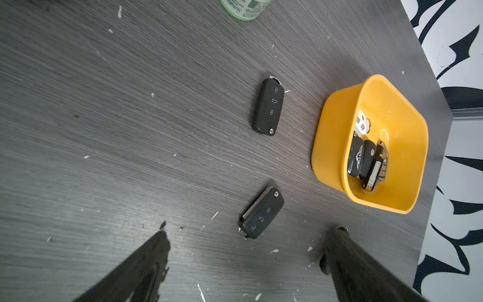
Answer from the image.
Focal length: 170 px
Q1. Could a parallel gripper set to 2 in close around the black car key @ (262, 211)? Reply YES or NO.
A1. YES

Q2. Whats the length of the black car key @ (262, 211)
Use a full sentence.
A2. The longest visible dimension of the black car key @ (262, 211) is 7 cm.

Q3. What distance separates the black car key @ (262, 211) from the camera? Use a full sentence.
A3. From the lens, the black car key @ (262, 211) is about 21 cm away.

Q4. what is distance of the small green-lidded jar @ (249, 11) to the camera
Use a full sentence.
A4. The camera is separated from the small green-lidded jar @ (249, 11) by 18 cm.

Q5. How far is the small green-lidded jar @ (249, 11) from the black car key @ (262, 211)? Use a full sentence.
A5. The vector from the small green-lidded jar @ (249, 11) to the black car key @ (262, 211) has a length of 21 cm.

